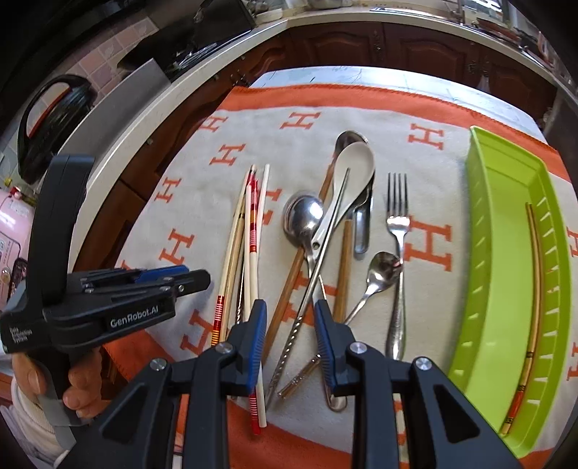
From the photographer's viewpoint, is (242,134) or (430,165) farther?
(242,134)

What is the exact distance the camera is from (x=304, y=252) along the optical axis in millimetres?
183

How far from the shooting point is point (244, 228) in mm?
214

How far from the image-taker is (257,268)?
0.614 ft

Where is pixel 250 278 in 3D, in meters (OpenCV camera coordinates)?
(-0.032, 0.025, 0.182)

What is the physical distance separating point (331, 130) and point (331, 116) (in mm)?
34

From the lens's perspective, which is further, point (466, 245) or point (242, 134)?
point (242, 134)

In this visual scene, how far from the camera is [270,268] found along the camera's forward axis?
18.9 centimetres

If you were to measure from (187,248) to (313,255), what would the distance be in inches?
5.57

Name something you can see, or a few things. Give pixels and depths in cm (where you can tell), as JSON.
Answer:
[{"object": "small spoon", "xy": [384, 268], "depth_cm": 15.4}, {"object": "large metal spoon", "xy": [303, 216], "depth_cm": 19.2}, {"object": "white ceramic spoon", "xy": [356, 162], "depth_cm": 18.6}, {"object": "metal chopstick", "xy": [325, 245], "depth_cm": 17.4}, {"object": "fork", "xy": [397, 213], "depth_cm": 17.5}, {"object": "lime green slotted tray", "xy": [502, 252]}]

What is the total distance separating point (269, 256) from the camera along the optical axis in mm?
194

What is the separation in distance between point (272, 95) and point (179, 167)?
8.04 inches

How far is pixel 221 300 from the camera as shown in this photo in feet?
0.603

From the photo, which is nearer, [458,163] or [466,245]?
[466,245]

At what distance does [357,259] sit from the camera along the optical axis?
0.171m

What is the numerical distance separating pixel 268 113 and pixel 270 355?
326 mm

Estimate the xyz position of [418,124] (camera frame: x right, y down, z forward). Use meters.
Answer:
(0.164, -0.158, 0.213)

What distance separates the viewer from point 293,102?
294 millimetres
